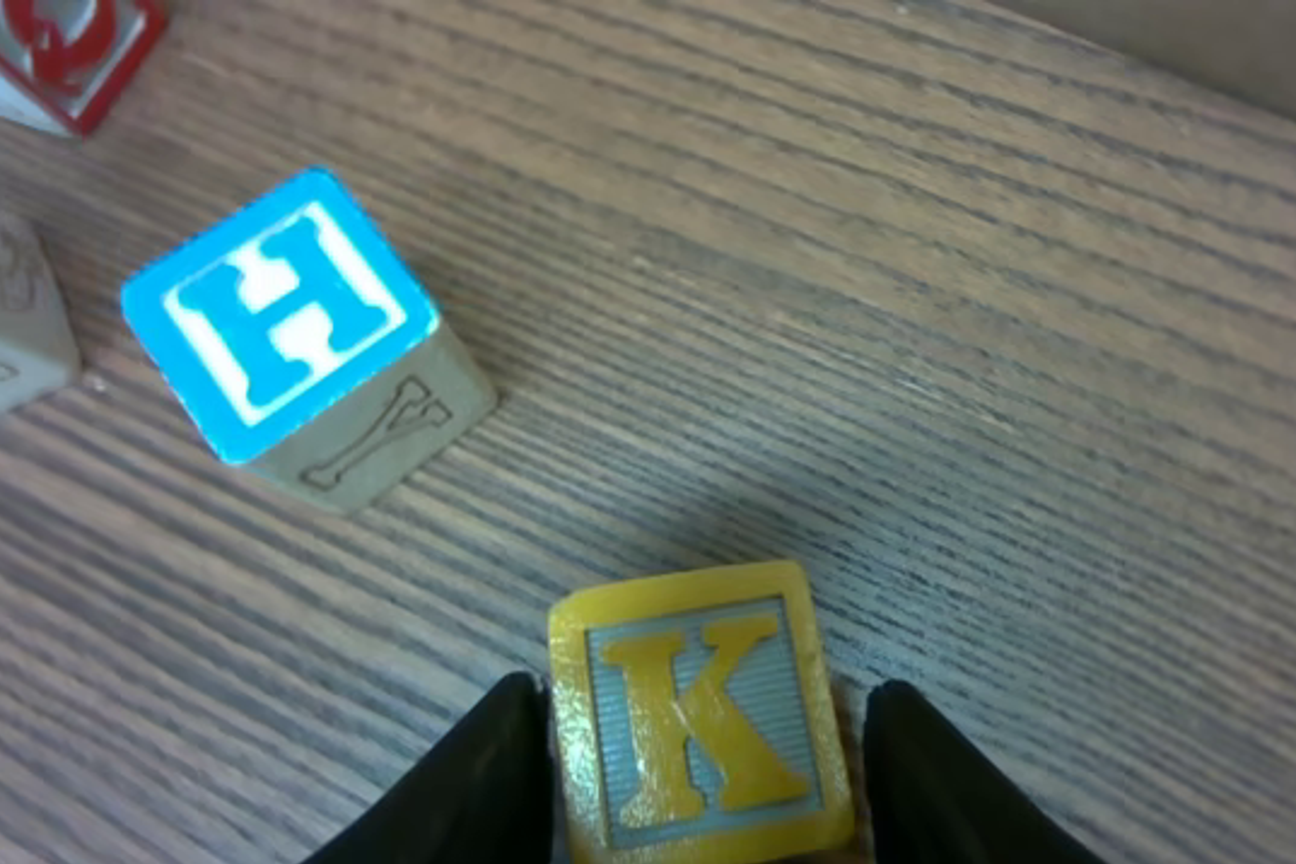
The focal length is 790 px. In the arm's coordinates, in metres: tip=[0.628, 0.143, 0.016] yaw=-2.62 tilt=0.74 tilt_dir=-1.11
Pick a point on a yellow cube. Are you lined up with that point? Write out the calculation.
Yellow cube: pixel (698, 737)
Going straight down, the gripper lands at: (729, 718)
Error right in the picture ~ -0.003 m
Error up in the picture ~ -0.002 m
Picture right, in the arm's axes = (cos(yaw), sin(yaw)) = (cos(-2.62), sin(-2.62)) = (-0.867, -0.498)
Picture up, in the arm's axes = (-sin(yaw), cos(yaw)) = (0.498, -0.867)
Move = error right * picture right + error up * picture up = -0.003 * (-0.867, -0.498) + (-0.002) * (0.498, -0.867) = (0.002, 0.003) m
New position = tip + move = (0.628, 0.143) + (0.002, 0.003) = (0.630, 0.146) m
Distance to move = sqrt(0.002**2 + 0.003**2) = 0.004 m
Lined up (within 0.02 m)? 0.004 < 0.02, so yes
